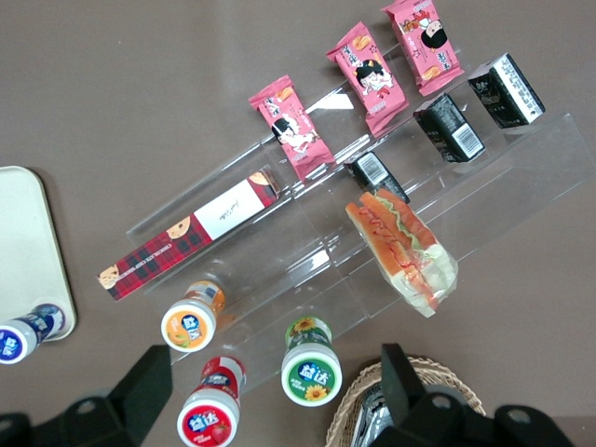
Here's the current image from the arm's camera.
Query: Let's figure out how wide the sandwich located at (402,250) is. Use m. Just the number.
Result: 0.050
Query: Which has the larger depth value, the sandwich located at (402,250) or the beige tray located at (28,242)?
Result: beige tray
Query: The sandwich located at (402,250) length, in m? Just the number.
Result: 0.125
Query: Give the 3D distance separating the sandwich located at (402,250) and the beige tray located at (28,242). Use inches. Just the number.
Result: 21.4
